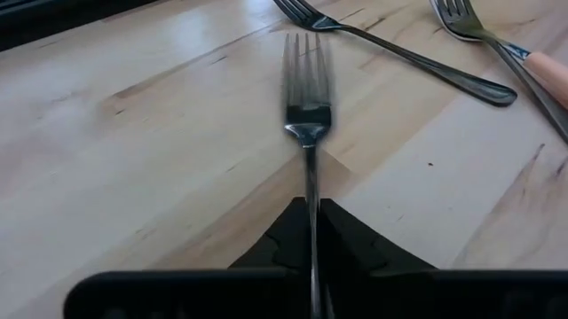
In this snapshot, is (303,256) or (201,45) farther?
(201,45)

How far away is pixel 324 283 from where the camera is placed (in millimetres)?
88

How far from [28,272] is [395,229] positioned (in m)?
0.121

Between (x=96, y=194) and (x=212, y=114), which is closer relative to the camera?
(x=96, y=194)

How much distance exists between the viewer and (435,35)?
0.174 metres

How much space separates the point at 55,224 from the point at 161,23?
0.454 ft

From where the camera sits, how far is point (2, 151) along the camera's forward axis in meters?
0.123

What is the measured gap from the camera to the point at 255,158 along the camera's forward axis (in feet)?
0.385

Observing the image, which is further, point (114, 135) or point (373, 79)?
point (373, 79)

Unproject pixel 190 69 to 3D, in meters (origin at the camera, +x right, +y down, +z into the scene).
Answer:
(-0.052, -0.050, 0.154)

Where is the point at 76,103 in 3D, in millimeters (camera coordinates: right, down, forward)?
(-104, -29, 140)

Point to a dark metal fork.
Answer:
(305, 80)

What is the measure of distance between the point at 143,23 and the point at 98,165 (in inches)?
4.48

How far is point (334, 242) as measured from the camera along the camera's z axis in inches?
3.09

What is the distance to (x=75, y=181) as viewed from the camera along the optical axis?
113mm

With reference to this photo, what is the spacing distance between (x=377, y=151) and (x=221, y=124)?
0.069 meters

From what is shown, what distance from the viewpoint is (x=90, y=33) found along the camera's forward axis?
7.06 inches

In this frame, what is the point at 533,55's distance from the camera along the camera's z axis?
0.146 metres
